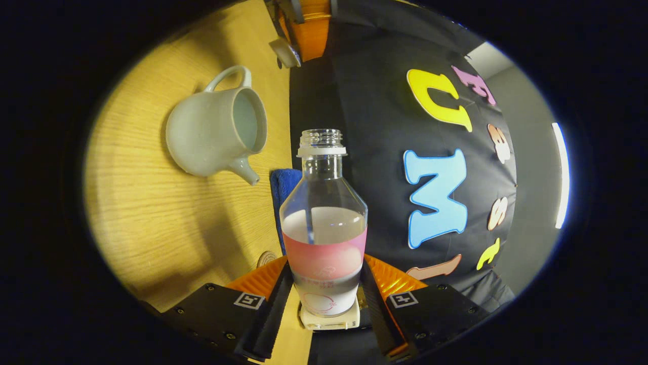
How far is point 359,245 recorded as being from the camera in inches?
3.58

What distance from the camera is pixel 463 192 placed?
1.511ft

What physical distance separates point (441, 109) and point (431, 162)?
260 mm

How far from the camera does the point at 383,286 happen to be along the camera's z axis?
7.8cm

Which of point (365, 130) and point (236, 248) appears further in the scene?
point (365, 130)

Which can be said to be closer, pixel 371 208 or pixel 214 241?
pixel 214 241

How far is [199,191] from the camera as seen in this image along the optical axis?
141 mm

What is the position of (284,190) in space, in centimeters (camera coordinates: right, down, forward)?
(-8.8, 1.1, 34.2)

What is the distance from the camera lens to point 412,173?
452 mm

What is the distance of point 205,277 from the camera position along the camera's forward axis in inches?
4.38

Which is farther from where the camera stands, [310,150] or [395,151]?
[395,151]

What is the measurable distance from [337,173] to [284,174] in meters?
0.265

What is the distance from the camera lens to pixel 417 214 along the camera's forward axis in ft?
1.522

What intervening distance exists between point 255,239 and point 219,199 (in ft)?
0.340

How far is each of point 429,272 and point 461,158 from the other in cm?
55.8

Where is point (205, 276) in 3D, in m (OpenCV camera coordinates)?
(-0.131, 0.112, 0.112)

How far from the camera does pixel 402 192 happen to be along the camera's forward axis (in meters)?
0.459

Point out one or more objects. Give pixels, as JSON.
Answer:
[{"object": "water bottle", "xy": [324, 228]}, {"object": "teapot", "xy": [212, 133]}, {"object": "table", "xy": [152, 223]}]
